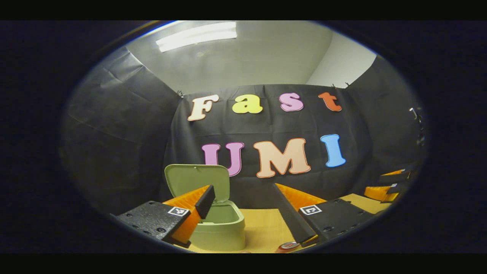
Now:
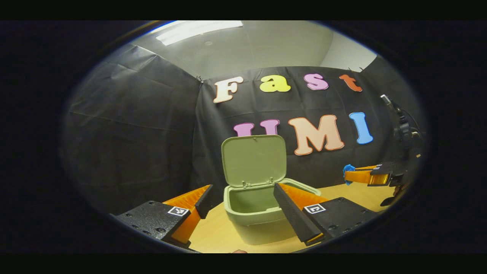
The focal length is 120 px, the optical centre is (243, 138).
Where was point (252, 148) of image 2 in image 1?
[194, 176]
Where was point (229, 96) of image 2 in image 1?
[203, 115]
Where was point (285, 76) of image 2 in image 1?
[260, 96]
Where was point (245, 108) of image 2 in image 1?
[214, 129]
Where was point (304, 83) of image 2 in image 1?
[278, 104]
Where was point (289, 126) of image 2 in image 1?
[254, 149]
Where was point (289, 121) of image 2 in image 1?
[254, 145]
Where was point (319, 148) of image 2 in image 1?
[282, 172]
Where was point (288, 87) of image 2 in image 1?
[260, 108]
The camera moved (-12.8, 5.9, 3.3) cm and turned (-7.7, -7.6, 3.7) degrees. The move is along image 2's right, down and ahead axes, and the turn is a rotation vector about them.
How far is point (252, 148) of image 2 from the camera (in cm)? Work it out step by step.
Same point in image 1: (194, 176)
Lens distortion: too large to triangulate
Depth by eye ≈ 34.8 cm
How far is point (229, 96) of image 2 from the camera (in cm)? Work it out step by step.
Same point in image 1: (203, 115)
Lens distortion: too large to triangulate
Depth by eye ≈ 95.1 cm
